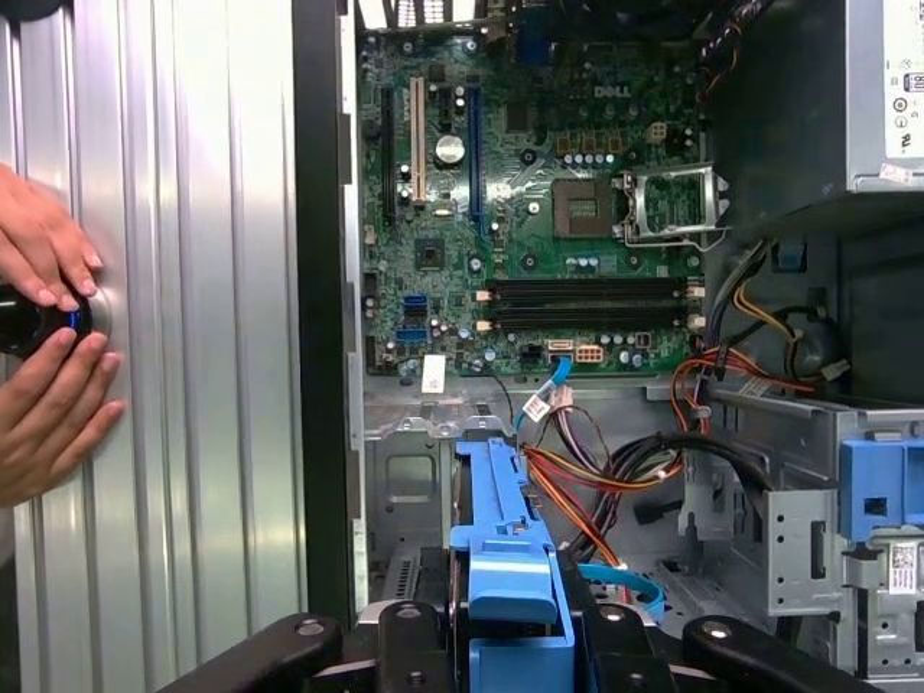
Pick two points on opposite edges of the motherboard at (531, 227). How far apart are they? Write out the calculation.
Physical size ≈ 21.8 cm
Edge pixels: (531, 67), (531, 371)
Size in the image = 371 - 67 = 304 px
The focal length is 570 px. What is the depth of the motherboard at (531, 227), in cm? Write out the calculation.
Depth = focal length * physical size / size in the image = 570 * 21.8 / 304 = 40.9 cm
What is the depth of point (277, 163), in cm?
42.4
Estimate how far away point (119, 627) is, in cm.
43.1
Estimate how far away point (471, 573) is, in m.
0.117
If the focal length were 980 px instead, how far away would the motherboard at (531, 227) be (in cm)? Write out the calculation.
Depth = focal length * physical size / size in the image = 980 * 21.8 / 304 = 70.3 cm
